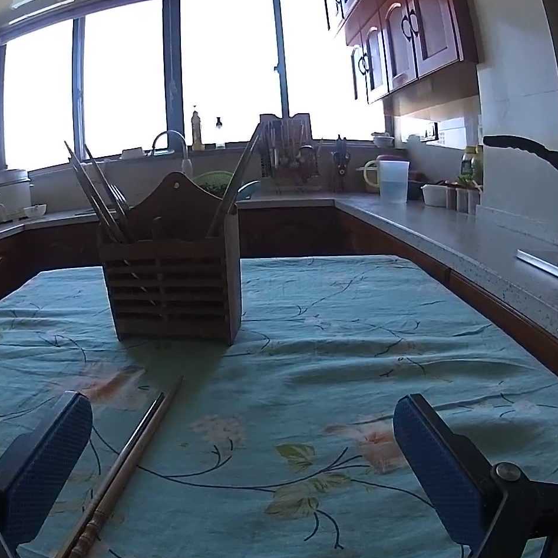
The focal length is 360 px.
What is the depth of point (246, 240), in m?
1.37
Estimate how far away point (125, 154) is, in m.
1.75
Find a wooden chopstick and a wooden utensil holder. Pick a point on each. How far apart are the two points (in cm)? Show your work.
Wooden chopstick: pixel (73, 551), depth ≈ 13.4 cm
Wooden utensil holder: pixel (175, 282), depth ≈ 35.2 cm
Offset in the image plane ≈ 14.0 cm
Depth offset = 35.2 - 13.4 = 21.8 cm
Distance = √(offset in the image plane² + depth offset²) = √(14.0² + 21.8²) = 25.9 cm
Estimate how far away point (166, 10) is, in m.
1.57
